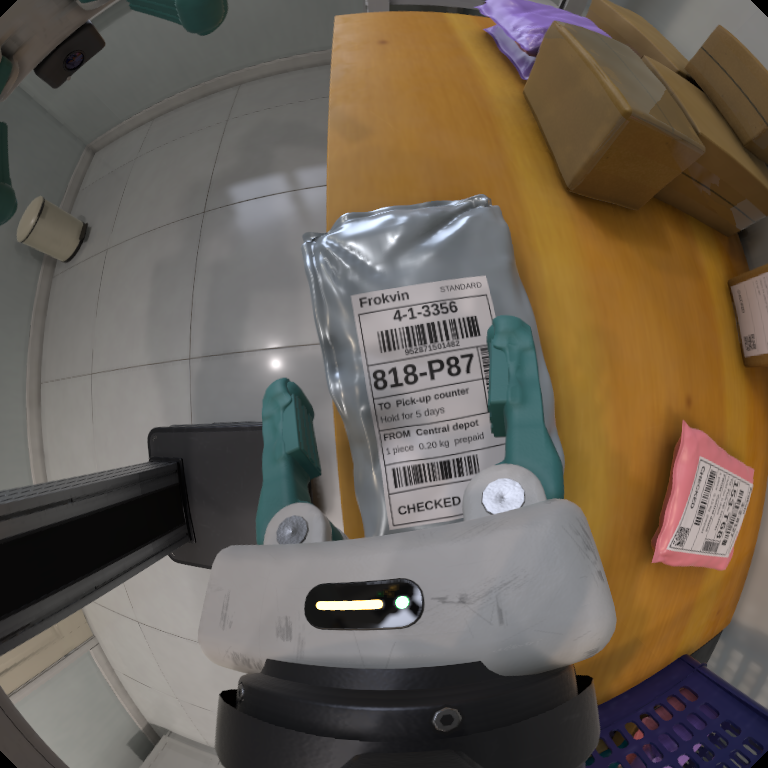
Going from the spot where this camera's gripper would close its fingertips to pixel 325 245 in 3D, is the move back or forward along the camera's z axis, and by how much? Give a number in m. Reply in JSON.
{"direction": "forward", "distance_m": 0.049}

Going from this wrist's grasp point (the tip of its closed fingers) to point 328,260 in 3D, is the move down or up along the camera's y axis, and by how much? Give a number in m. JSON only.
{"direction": "up", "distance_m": 0.065}

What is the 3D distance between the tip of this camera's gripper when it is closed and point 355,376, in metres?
0.051

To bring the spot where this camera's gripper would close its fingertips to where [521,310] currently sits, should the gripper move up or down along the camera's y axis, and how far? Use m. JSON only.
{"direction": "up", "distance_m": 0.036}

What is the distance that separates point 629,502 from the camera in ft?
0.616

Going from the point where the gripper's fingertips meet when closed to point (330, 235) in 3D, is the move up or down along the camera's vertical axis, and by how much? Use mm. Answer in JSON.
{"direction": "up", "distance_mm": 82}

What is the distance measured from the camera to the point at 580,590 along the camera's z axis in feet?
0.101

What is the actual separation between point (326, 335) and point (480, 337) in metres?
0.085

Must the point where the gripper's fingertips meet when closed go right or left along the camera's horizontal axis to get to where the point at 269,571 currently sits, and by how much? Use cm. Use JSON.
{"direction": "left", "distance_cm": 2.4}

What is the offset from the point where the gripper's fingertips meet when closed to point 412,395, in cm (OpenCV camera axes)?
(1.2, 1.2, 4.5)

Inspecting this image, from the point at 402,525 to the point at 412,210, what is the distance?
0.185 meters

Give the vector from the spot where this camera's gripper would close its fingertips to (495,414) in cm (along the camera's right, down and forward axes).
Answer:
(2.8, 1.4, -3.7)

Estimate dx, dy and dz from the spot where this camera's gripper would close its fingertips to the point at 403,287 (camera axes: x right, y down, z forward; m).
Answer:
(0.007, -0.047, 0.046)

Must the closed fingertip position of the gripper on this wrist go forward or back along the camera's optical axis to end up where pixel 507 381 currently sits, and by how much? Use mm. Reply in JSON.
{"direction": "back", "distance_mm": 36}

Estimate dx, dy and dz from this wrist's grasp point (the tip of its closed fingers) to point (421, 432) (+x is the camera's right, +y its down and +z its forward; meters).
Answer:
(0.017, 0.032, 0.046)

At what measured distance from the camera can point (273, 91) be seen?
3.469 ft

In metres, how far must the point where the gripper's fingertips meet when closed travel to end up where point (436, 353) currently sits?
0.052

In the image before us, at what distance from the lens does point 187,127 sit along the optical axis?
106.3cm

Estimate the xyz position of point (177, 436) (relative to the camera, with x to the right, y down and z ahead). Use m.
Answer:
(-0.540, 0.137, 0.710)

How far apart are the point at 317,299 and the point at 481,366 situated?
97 millimetres
